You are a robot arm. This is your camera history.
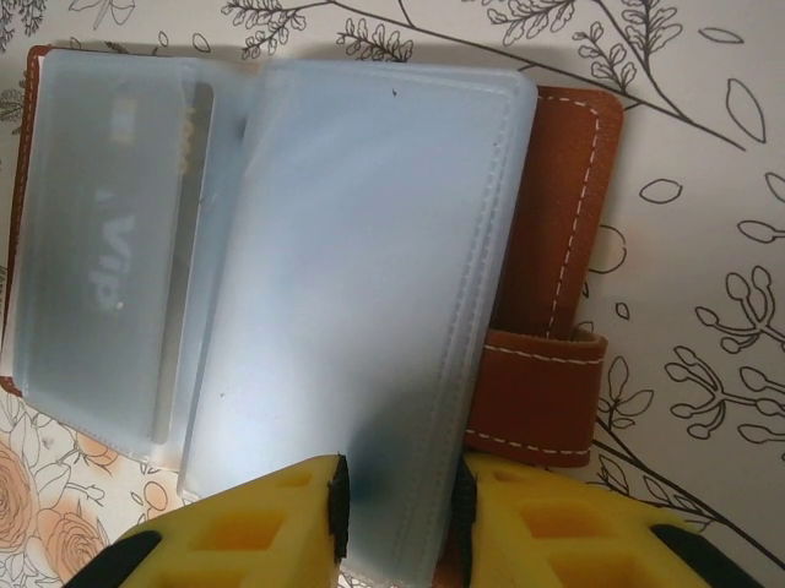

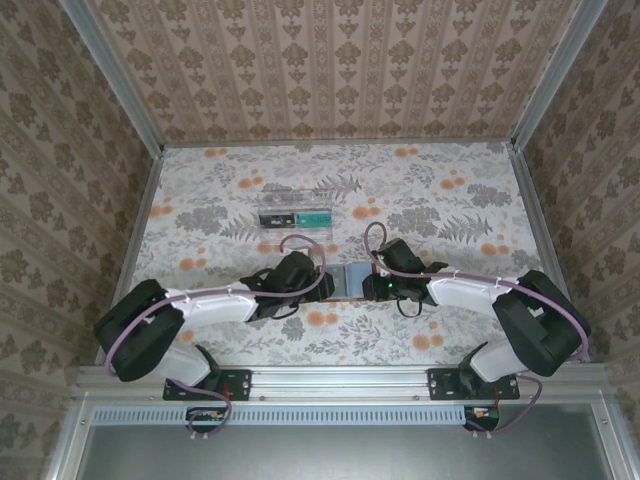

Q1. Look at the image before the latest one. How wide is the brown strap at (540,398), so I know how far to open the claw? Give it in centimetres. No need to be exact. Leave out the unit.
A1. 2

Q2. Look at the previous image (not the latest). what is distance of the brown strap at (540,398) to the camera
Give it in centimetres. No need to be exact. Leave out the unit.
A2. 8

